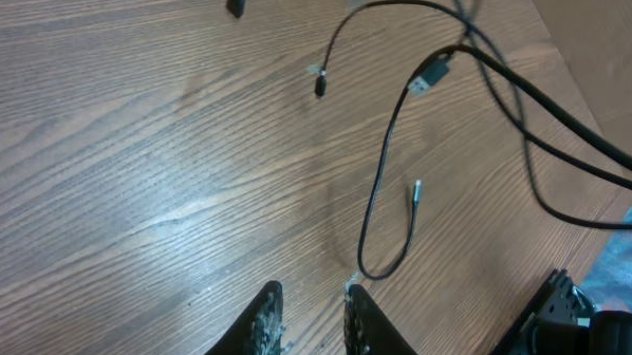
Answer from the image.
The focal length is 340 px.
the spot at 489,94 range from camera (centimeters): 61.7
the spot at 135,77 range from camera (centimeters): 34.7
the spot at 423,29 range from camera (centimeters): 57.7
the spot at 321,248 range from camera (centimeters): 39.6
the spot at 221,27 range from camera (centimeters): 40.5
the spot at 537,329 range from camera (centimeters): 46.4
